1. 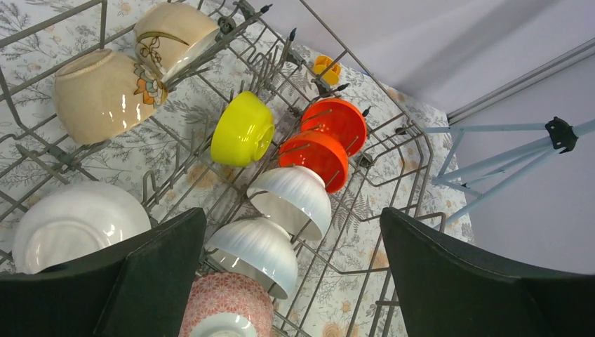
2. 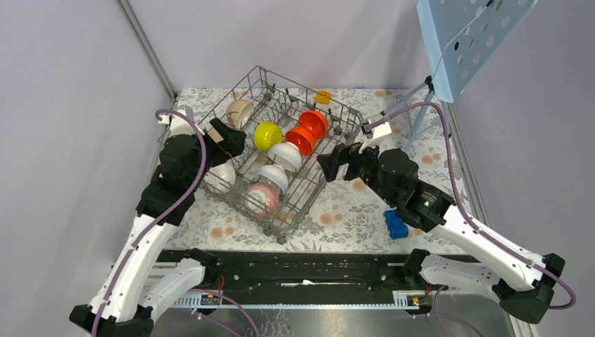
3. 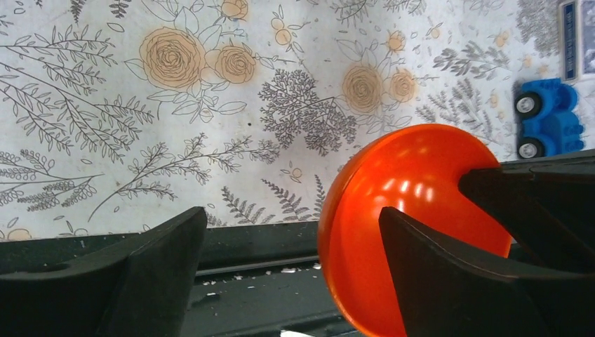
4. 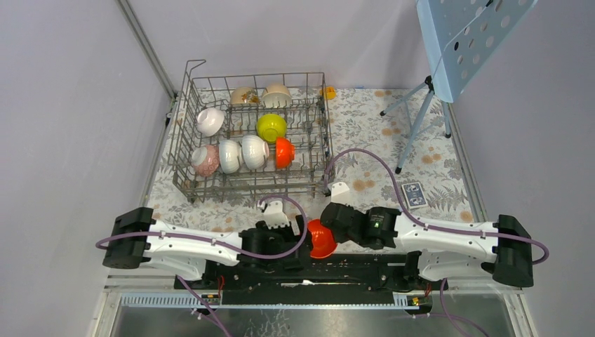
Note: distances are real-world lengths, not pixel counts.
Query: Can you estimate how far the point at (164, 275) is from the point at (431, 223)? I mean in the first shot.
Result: roughly 71.9 cm
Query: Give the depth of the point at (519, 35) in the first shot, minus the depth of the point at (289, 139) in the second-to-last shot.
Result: 45.0 cm
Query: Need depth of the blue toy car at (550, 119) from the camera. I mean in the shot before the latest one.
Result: roughly 30.1 cm
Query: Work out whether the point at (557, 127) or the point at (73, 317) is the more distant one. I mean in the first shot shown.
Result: the point at (557, 127)
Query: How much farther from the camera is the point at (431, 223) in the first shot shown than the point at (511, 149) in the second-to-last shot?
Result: 39.2 cm
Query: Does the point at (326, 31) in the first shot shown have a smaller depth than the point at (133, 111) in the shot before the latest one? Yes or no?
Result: no
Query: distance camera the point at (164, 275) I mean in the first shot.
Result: roughly 10.1 cm
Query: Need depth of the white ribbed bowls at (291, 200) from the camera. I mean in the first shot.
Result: roughly 34.5 cm
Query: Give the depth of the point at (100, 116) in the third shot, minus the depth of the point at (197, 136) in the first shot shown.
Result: -29.1 cm
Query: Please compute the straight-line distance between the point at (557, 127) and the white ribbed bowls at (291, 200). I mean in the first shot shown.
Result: roughly 51.6 cm
